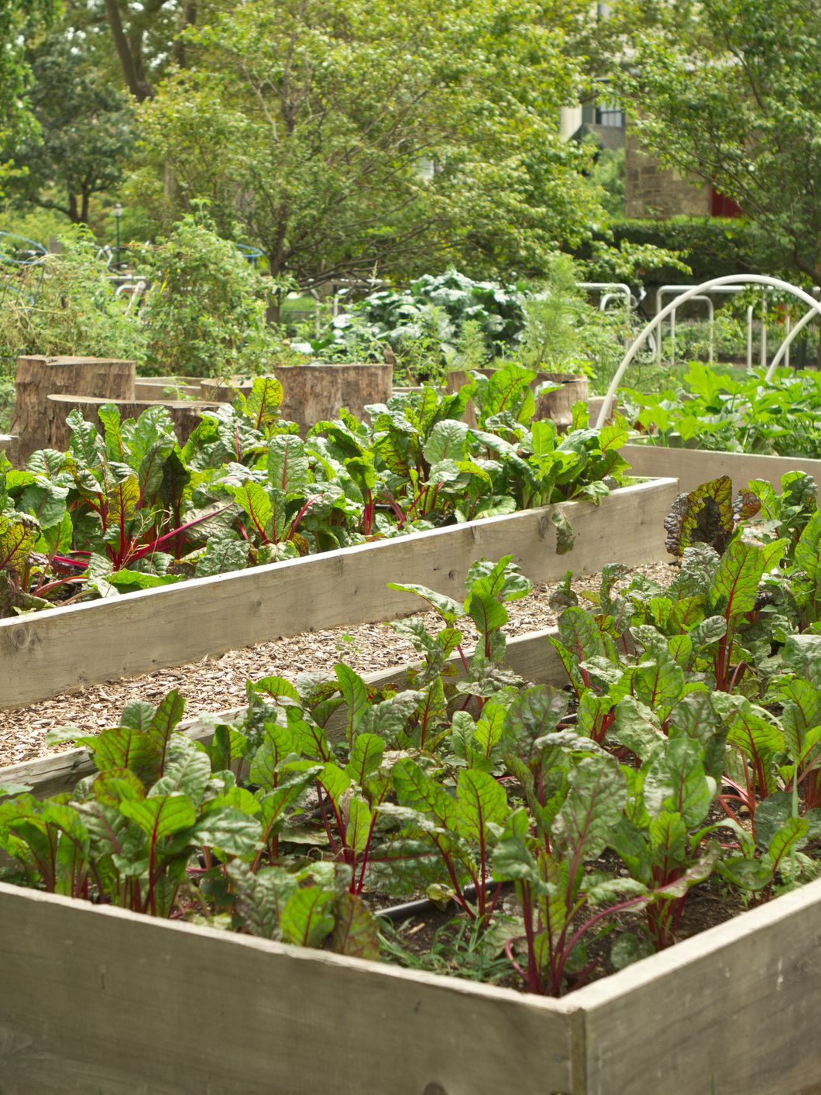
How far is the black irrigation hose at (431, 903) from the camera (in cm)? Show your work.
Endpoints: (378, 918), (507, 883)
Real size ≈ 21.5 cm
Size in pixels = √((507 − 378)² + (918 − 883)²) = 134 px
Focal length ≈ 1500 px
Depth = focal length × real size / size in pixels = 1500 × 21.5 / 134 = 240.7 cm
